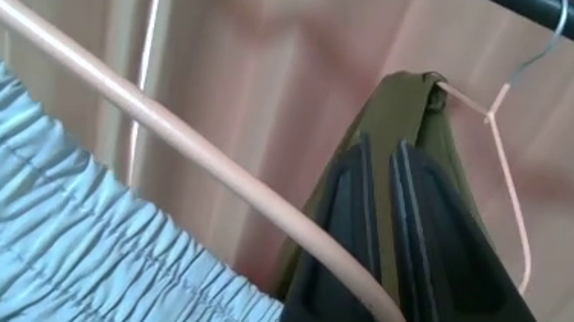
<question>Camera distance of the surface at [503, 87]? Answer in a sentence.</question>
<answer>The camera's distance to the surface at [503, 87] comes out to 0.461 metres.</answer>
<question>Is the surface at [243, 132] farther from the camera than the surface at [386, 58]? (yes/no)</question>
<answer>Yes.</answer>
<question>What's the distance between the surface at [174, 92] and the surface at [498, 93]? Answer in a sentence.</question>
<answer>Measured in 3D, the distance from the surface at [174, 92] to the surface at [498, 93] is 0.406 metres.</answer>
<question>I want to know how far the surface at [498, 93] is from the camera. Answer in a sentence.</question>
<answer>The range from the camera to the surface at [498, 93] is 0.480 metres.</answer>
<question>How far away from the viewer does the surface at [240, 113] sit? Answer in a sentence.</question>
<answer>From the viewpoint of this photo, the surface at [240, 113] is 0.647 metres away.</answer>
<question>The surface at [174, 92] is how far from the camera? Answer in a sentence.</question>
<answer>The camera sees the surface at [174, 92] at a depth of 0.675 metres.</answer>
